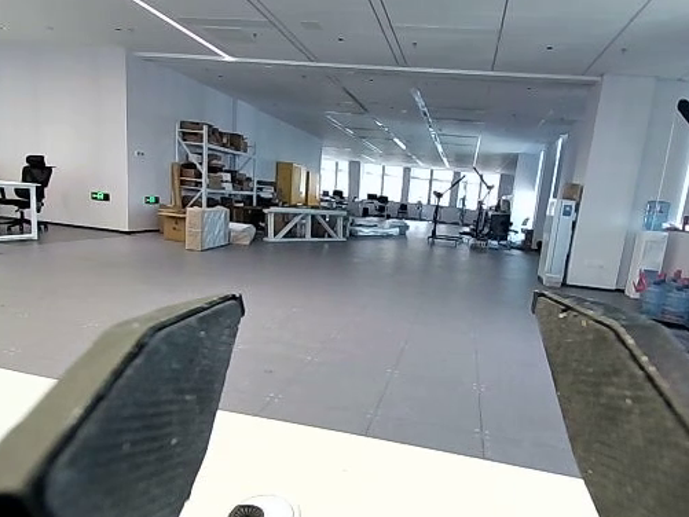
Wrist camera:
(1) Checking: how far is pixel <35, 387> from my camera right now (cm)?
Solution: Approx. 47.5 centimeters
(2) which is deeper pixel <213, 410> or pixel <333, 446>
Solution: Pixel <333, 446>
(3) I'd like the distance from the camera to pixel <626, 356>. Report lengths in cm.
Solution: Approx. 6.1 centimeters
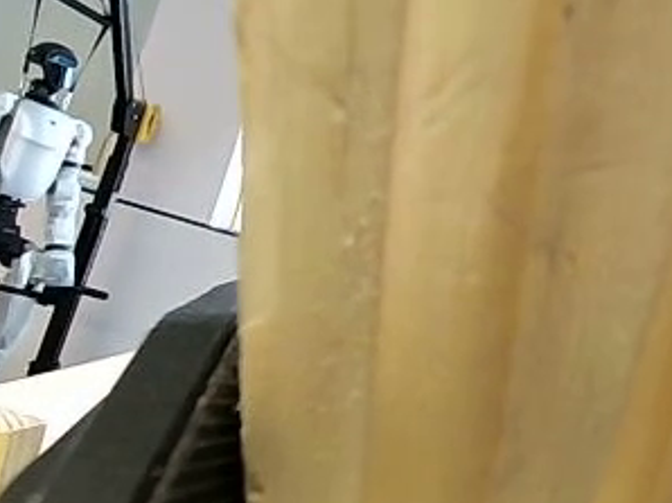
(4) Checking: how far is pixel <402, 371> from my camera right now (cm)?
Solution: Approx. 5.9 centimeters
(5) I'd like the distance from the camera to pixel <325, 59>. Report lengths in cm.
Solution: Approx. 6.2 centimeters
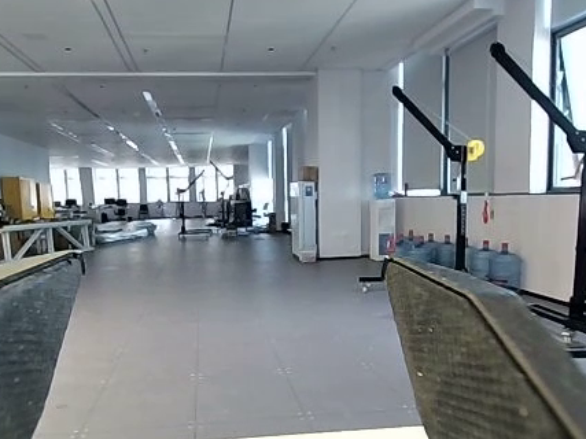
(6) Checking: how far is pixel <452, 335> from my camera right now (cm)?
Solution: Approx. 7.4 centimeters
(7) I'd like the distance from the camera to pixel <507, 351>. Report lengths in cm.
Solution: Approx. 6.3 centimeters
